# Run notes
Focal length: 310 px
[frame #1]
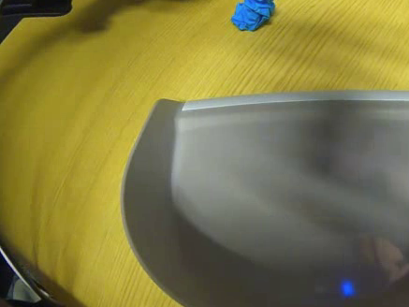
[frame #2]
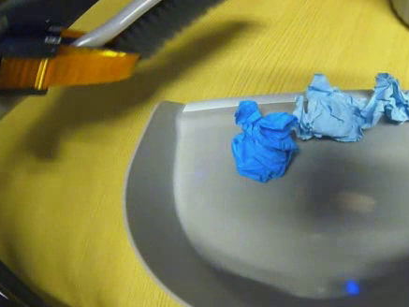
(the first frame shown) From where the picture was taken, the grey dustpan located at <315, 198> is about six inches away.
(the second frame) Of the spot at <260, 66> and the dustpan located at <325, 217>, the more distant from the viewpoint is the spot at <260, 66>.
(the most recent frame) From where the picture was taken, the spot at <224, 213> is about seven inches away.
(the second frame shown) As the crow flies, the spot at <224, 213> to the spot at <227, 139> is two inches.
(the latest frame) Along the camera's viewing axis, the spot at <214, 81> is eleven inches out.
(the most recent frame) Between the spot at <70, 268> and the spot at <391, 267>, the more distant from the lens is the spot at <70, 268>.
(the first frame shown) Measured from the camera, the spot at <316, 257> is five inches away.
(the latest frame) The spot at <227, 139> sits seven inches from the camera.
